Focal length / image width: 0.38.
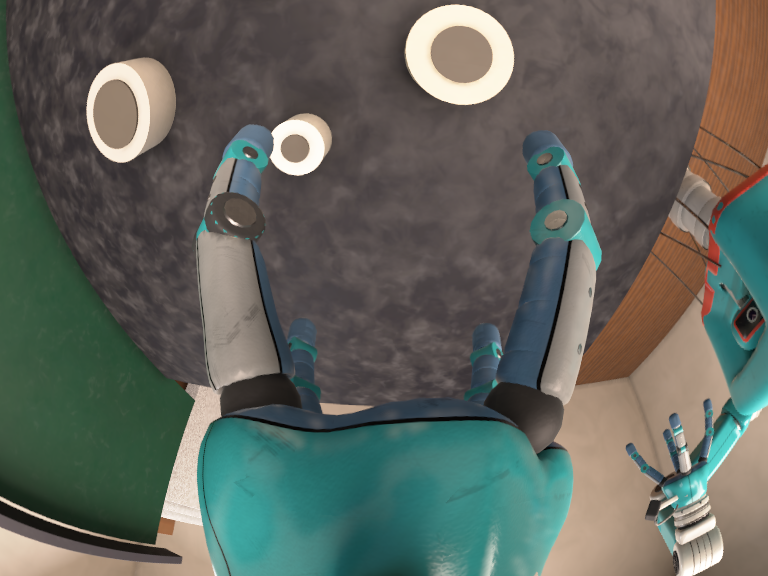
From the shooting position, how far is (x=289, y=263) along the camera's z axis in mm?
412

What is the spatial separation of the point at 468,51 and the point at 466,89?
3.6 centimetres

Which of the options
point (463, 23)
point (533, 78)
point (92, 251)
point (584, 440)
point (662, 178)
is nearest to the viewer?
point (463, 23)

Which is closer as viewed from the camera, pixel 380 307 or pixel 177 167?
pixel 177 167

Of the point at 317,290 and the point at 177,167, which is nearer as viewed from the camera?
the point at 177,167

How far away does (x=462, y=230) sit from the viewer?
14.32 inches

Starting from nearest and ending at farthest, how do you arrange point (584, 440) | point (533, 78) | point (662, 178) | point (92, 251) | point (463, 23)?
point (463, 23) < point (533, 78) < point (662, 178) < point (92, 251) < point (584, 440)

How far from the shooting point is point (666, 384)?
1627 millimetres

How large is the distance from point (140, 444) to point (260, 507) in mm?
1010

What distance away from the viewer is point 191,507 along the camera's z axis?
35.74 inches

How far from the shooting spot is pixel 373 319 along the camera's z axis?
489 millimetres

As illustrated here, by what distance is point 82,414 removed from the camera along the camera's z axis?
39.1 centimetres

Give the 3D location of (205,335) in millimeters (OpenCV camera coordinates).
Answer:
(-34, 9, 48)

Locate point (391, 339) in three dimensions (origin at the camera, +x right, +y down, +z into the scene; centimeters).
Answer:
(1.4, 9.3, 52.5)

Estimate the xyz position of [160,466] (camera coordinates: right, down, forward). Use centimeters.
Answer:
(-73.9, 59.0, 63.7)

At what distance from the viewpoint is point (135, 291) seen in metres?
0.473

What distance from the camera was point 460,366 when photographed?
58.4 cm

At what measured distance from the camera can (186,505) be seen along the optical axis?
2.759 feet

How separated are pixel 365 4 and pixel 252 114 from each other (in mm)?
170

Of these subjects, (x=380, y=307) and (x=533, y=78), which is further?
(x=380, y=307)

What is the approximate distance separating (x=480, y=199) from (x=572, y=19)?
0.253m

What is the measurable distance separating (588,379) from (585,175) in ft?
8.704

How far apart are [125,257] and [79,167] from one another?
20.2 centimetres
